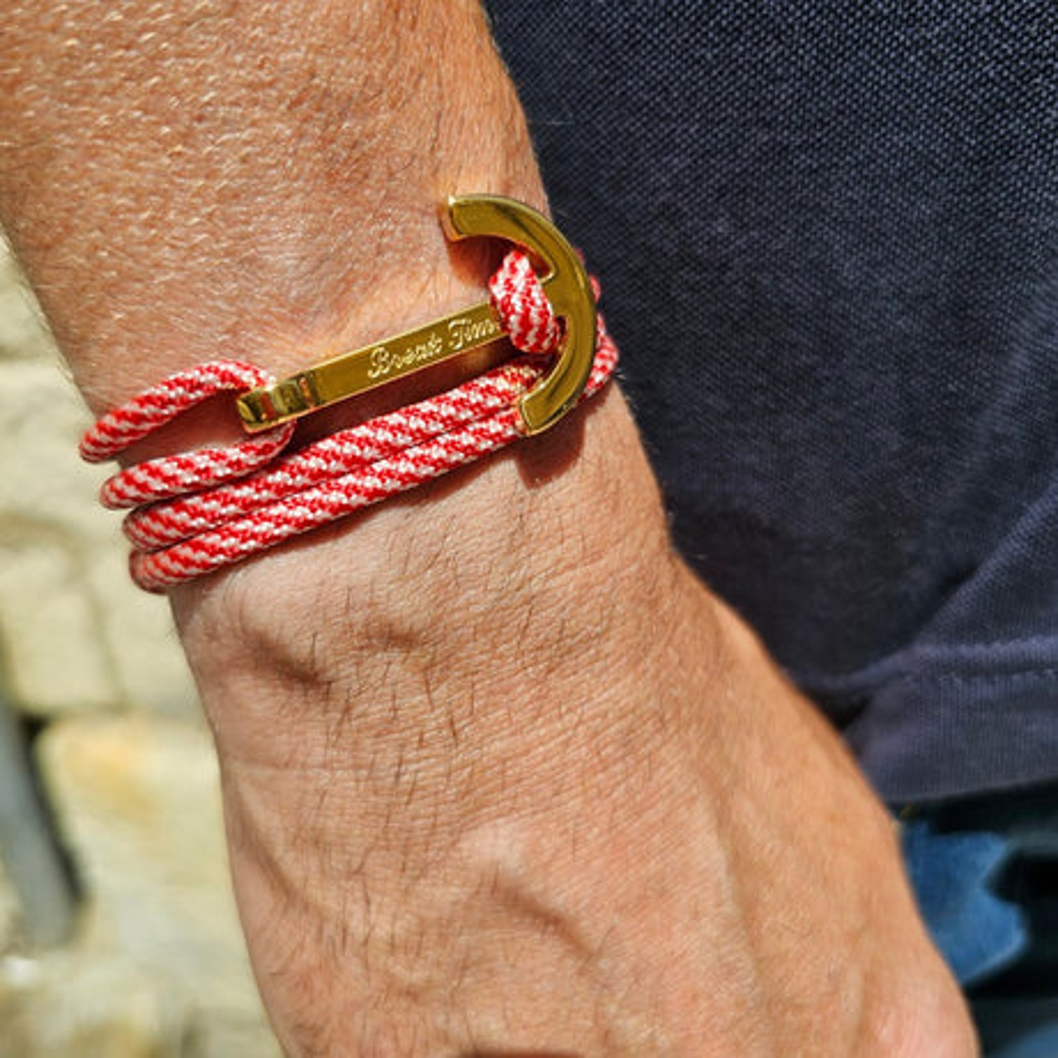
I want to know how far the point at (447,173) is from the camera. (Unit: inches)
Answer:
About 8.6 in.
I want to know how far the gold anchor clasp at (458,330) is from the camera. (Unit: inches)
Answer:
About 8.5 in.
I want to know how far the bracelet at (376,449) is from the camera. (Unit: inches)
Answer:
About 8.5 in.
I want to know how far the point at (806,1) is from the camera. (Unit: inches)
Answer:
About 9.1 in.
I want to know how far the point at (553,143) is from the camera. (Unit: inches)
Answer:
About 9.9 in.
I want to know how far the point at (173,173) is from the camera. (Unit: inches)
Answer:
About 8.2 in.
